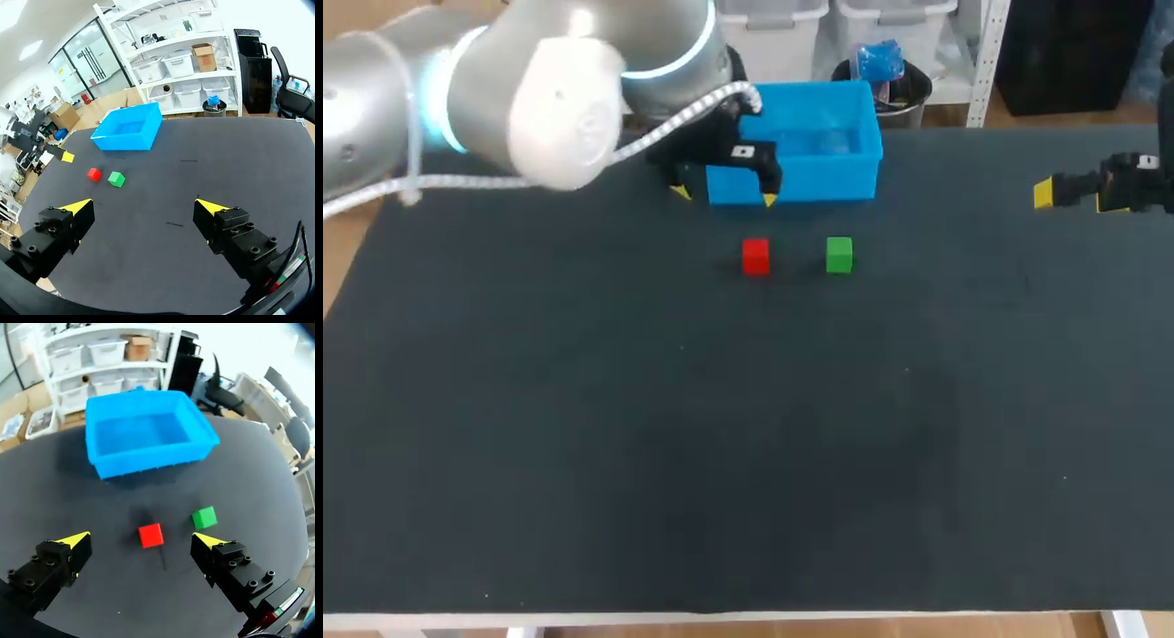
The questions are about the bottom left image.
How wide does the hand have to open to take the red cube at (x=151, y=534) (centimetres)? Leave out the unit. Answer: 3.3
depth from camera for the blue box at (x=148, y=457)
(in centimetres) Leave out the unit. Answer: 21.7
